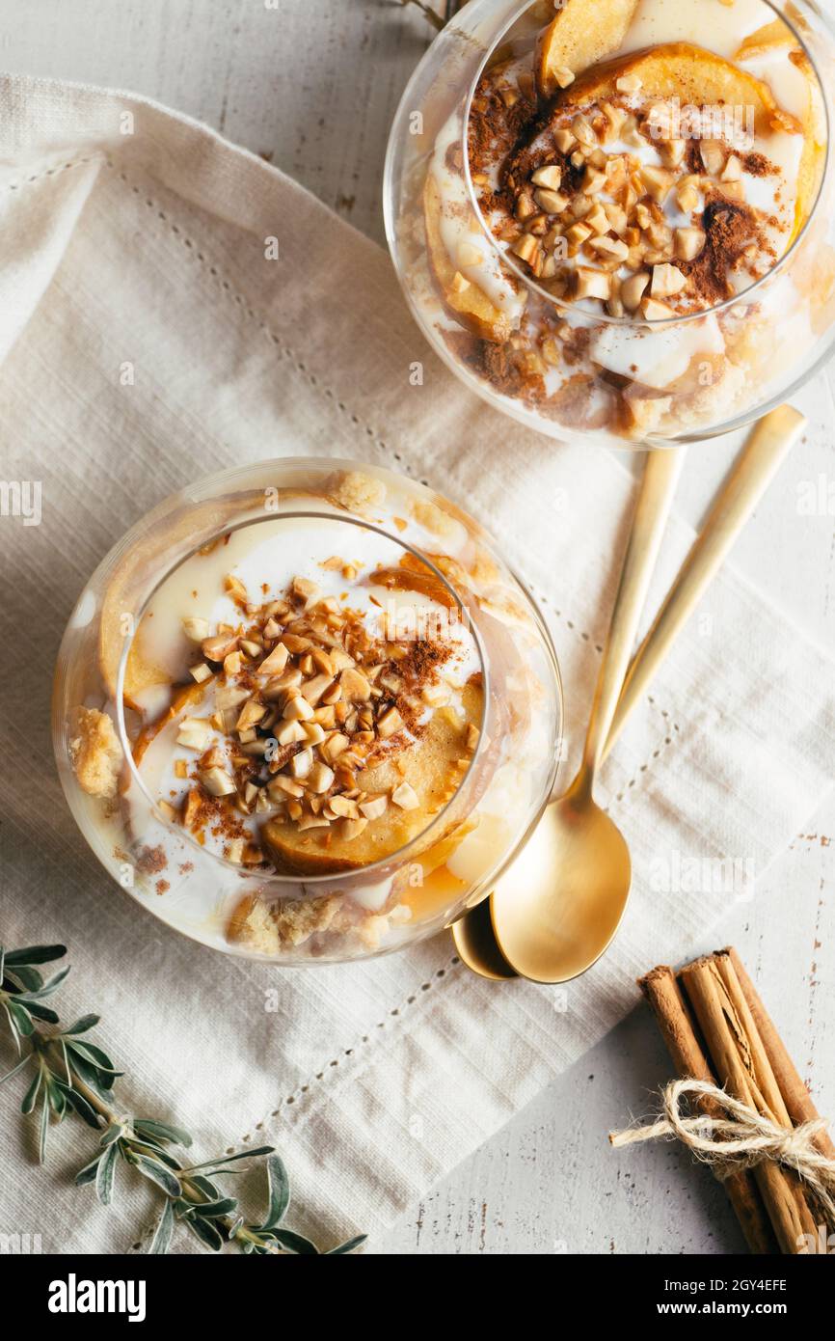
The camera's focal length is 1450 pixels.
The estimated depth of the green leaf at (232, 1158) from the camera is 31.2cm.
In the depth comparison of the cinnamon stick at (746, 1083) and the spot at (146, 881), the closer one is the spot at (146, 881).
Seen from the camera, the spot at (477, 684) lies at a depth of 27.2cm.
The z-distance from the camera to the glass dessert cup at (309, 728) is 26.1cm.
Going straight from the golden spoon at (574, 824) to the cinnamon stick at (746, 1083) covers 6.9cm.
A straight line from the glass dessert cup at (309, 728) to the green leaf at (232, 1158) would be 10.9cm long.
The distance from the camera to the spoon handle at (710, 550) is 33.3cm.
